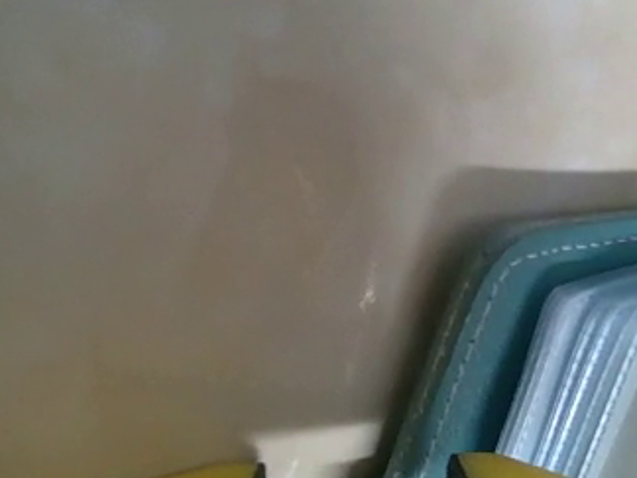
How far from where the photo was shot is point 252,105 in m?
0.066

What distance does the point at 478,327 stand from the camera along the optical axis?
0.299 ft

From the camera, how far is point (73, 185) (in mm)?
61

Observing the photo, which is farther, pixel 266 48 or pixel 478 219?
pixel 478 219

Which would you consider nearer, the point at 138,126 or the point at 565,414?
the point at 138,126

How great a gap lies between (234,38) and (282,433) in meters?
0.048

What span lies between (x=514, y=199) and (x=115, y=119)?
0.168 ft

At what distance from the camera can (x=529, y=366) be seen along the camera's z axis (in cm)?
9.7

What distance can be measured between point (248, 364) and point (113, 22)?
0.129 ft

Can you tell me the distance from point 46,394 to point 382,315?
38 mm

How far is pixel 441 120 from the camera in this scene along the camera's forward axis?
7.9 cm

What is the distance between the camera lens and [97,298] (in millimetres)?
67

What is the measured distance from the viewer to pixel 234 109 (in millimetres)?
65

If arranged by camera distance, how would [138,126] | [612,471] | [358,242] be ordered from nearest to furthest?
[138,126] < [358,242] < [612,471]

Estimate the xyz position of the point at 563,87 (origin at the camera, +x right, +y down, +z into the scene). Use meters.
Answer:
(0.028, -0.017, 0.087)

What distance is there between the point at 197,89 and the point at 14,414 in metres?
0.033

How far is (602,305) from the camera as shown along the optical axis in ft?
0.306

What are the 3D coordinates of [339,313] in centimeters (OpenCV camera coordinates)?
(0.2, 0.8, 8.5)

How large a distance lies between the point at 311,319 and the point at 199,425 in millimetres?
16

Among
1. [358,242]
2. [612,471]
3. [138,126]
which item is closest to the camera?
[138,126]

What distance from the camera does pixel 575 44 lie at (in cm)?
8.5

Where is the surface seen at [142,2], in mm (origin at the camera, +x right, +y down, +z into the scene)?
(-13, -17, 56)

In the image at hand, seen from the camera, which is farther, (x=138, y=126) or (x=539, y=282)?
(x=539, y=282)
